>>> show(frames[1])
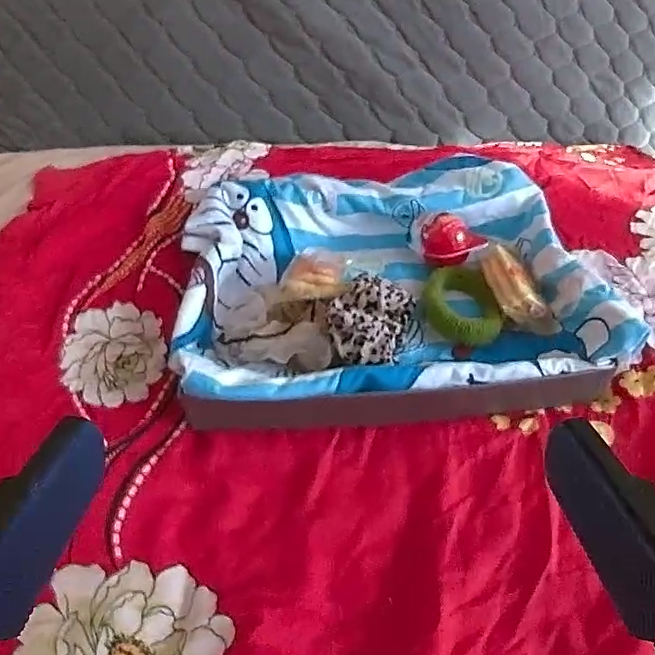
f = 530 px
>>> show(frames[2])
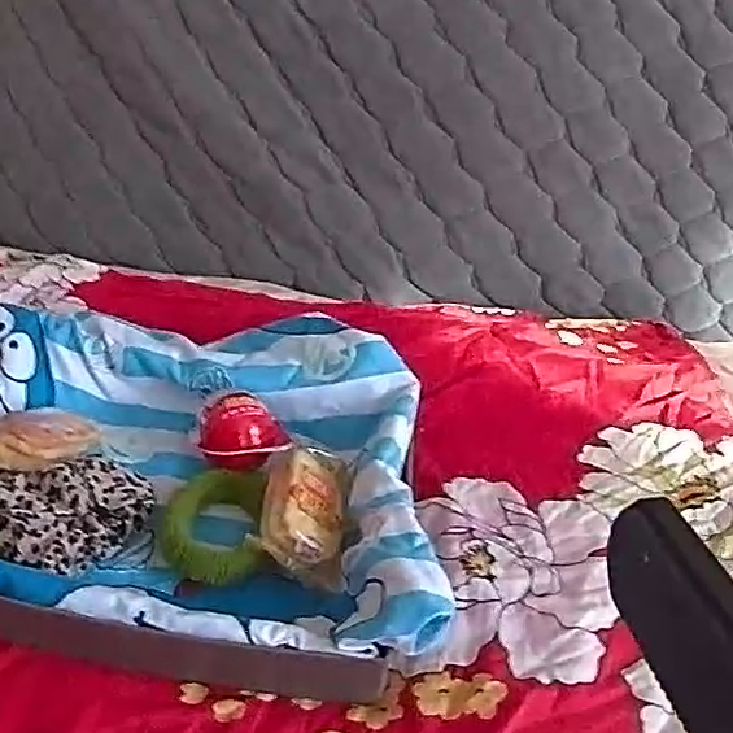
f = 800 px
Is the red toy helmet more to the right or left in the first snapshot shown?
right
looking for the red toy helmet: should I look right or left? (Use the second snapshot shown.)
left
